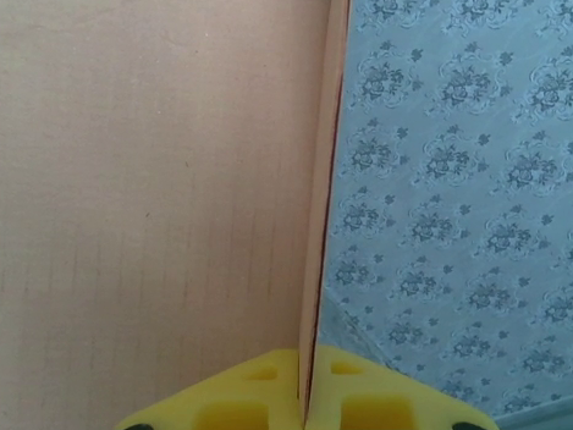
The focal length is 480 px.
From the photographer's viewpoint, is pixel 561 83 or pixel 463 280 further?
pixel 463 280

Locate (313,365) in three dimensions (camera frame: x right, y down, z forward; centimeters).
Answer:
(0.4, 2.4, 7.7)

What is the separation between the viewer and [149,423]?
0.07 meters

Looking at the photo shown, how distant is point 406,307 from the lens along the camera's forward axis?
0.64 meters

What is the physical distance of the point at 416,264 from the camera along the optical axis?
607mm

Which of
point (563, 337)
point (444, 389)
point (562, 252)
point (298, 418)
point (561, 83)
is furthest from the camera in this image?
point (444, 389)

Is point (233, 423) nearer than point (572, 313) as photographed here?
Yes

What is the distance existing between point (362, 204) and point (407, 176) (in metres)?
0.07

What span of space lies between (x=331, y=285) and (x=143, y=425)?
61.0 cm

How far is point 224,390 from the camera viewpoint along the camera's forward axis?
0.08 metres

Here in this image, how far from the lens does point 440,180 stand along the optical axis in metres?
0.55

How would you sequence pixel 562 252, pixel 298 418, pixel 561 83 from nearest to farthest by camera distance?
1. pixel 298 418
2. pixel 561 83
3. pixel 562 252

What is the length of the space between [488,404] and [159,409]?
71.3 centimetres

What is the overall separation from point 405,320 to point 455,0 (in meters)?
0.41

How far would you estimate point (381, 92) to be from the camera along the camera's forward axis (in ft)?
1.71

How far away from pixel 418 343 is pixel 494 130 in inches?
12.48

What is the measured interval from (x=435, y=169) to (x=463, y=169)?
1.20 inches

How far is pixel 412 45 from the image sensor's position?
19.20 inches

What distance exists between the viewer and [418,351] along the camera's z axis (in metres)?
0.67

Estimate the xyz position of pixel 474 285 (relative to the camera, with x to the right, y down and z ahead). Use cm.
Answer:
(23.4, 8.7, 59.2)

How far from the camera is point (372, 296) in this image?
653 millimetres

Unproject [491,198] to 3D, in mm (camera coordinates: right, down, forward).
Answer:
(233, -19, 535)

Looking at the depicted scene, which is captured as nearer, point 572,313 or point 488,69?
point 488,69
